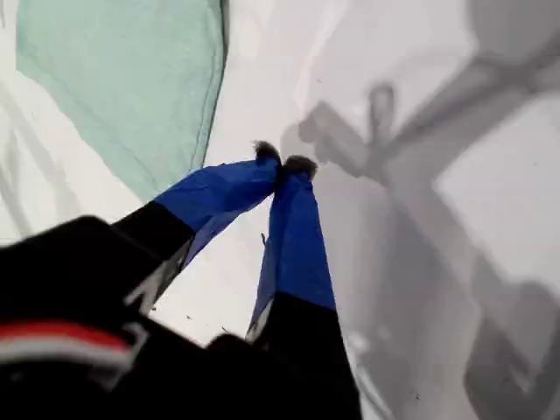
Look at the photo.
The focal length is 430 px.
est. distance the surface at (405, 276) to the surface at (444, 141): 0.05m
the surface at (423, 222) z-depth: 0.16m
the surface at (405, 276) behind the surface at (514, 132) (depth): 0.04m
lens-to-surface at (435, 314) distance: 0.16m
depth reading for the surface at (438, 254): 0.16m
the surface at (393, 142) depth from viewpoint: 0.16m
